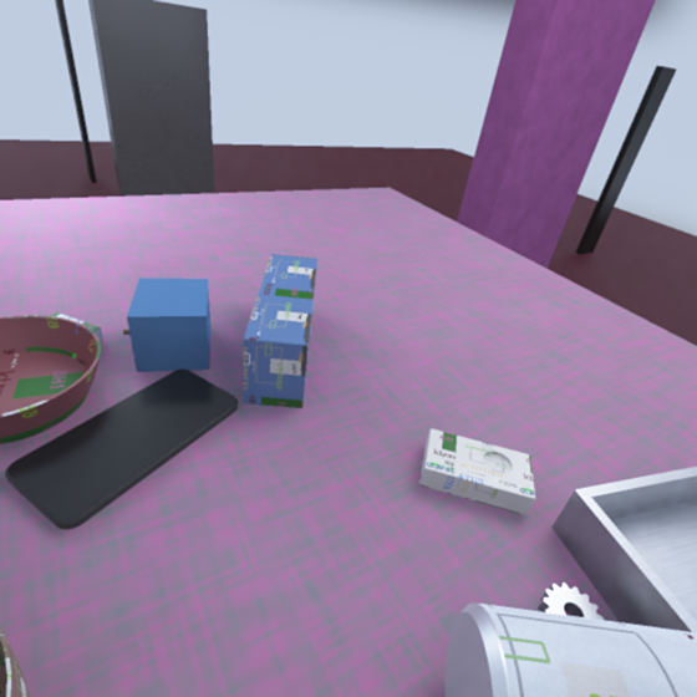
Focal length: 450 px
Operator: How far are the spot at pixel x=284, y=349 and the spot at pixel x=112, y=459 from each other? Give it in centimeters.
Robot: 13.8
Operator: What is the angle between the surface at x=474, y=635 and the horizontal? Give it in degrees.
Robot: 89
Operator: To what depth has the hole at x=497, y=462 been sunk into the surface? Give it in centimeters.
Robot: 0.4
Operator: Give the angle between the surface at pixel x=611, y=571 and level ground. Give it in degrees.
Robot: 90
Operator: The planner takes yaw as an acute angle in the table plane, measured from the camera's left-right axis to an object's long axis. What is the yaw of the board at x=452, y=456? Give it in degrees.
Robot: 14
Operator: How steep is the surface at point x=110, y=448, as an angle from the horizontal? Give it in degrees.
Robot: 0
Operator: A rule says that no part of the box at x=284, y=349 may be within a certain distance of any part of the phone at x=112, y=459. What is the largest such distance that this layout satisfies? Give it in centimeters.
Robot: 0.5
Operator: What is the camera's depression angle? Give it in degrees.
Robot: 34
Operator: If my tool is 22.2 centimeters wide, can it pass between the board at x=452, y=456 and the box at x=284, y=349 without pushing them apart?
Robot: nope
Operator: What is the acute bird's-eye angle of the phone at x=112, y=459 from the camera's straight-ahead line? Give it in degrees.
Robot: 27
